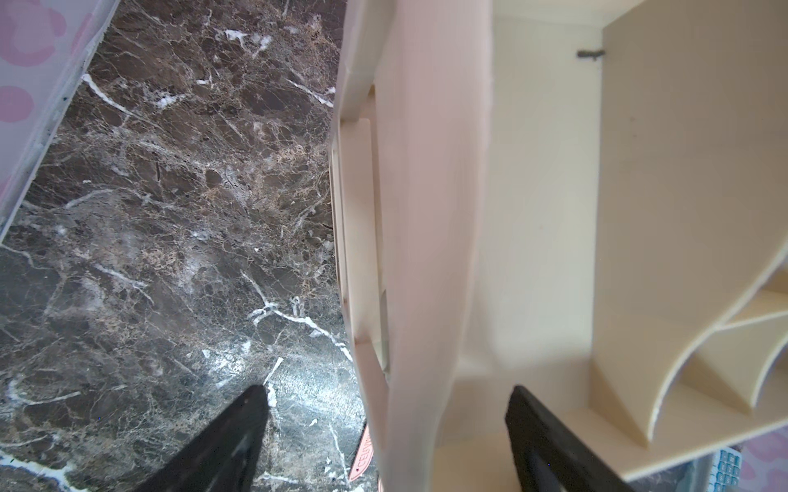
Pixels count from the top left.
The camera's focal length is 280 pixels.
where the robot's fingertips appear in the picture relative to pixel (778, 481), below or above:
Above.
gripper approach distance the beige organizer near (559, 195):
1.9 in.
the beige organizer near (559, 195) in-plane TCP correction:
Right by 2.8 in, then up by 2.1 in.
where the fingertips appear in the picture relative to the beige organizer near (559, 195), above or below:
Below.
